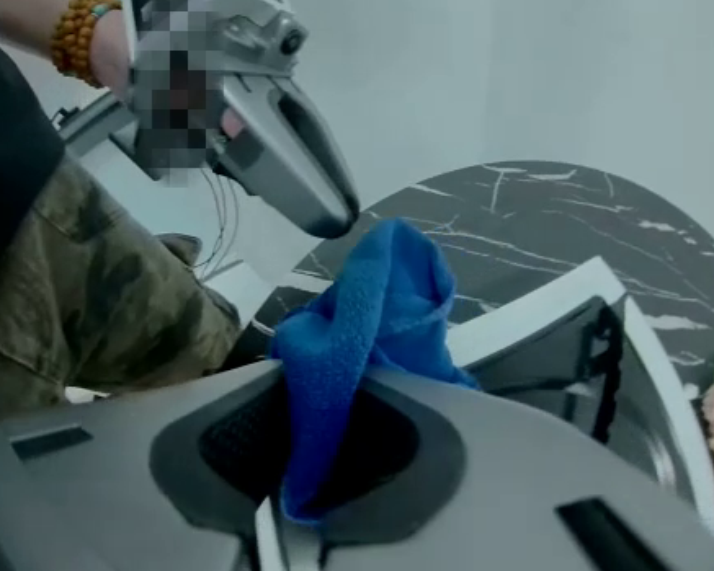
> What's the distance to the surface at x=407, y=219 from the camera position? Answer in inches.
11.3
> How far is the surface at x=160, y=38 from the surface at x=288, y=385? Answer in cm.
15.5
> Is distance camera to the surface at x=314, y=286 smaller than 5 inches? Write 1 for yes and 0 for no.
0
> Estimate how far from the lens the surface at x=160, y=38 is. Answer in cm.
5.1
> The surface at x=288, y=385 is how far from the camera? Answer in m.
0.087
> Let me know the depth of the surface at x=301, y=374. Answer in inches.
3.3
